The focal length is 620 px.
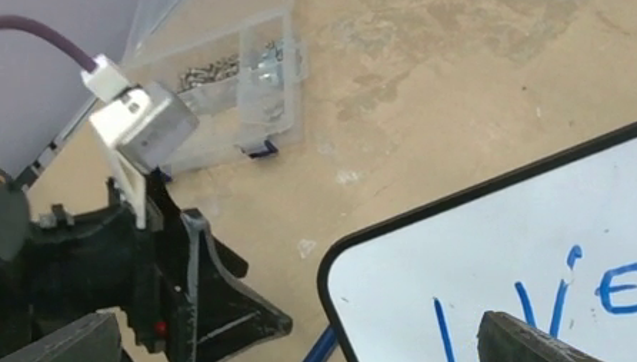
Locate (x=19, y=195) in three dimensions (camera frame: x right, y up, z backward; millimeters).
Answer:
(-136, -7, -278)

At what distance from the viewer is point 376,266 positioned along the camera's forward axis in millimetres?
294

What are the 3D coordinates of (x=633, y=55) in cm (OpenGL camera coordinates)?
(23.7, 9.4, -47.7)

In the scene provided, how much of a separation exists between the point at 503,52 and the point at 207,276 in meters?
0.321

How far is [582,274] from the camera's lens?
27.3 cm

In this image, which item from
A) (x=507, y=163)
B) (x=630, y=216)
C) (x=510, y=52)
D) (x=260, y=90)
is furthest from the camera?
(x=260, y=90)

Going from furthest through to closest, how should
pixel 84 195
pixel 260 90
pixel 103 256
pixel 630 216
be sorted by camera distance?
1. pixel 84 195
2. pixel 260 90
3. pixel 103 256
4. pixel 630 216

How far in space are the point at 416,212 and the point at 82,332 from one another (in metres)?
0.195

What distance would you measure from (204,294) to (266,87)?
0.887 feet

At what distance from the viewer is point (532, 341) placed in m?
0.116

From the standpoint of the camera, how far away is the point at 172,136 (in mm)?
338

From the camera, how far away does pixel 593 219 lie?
26.9 cm

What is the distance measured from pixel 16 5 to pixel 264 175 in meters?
0.337

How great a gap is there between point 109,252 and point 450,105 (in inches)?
12.03

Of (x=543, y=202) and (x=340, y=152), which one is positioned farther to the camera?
(x=340, y=152)

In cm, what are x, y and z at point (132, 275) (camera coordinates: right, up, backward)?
(-10.7, -5.4, -35.0)

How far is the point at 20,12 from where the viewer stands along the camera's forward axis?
664mm

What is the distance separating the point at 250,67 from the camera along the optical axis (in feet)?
1.920

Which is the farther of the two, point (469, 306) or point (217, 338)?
point (217, 338)

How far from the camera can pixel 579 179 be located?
269mm

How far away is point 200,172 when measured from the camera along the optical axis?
23.75 inches

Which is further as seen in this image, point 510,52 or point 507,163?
point 510,52

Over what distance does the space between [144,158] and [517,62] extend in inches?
12.74
